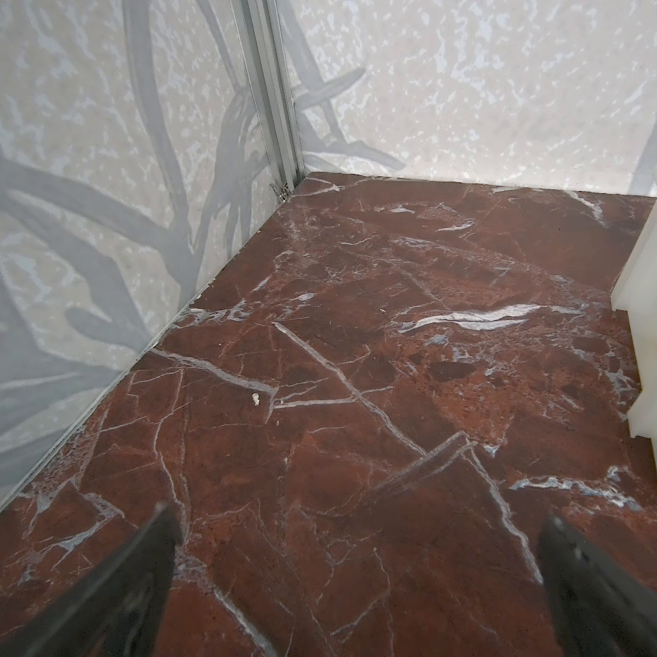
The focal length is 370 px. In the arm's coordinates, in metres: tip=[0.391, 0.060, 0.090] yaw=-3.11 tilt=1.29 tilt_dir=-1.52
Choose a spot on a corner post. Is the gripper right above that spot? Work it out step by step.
Corner post: at (276, 96)
Spot straight below the gripper: (370, 619)
Offset right in the picture ≈ -0.081 m
Offset up in the picture ≈ 0.435 m
Picture right, in the arm's axes = (cos(yaw), sin(yaw)) = (cos(-3.11), sin(-3.11)) = (-1.000, -0.032)
Picture up, in the arm's axes = (-sin(yaw), cos(yaw)) = (0.032, -1.000)
Move = offset right · picture right + offset up · picture up = -0.081 · (-1.000, -0.032) + 0.435 · (0.032, -1.000) = (0.095, -0.432) m
Target = tip + move = (0.391, 0.060) + (0.095, -0.432) = (0.486, -0.372) m
Distance to move = √(0.095² + (-0.432)²) = 0.442 m
Lined up (within 0.02 m)? 0.442 ≥ 0.02, so no
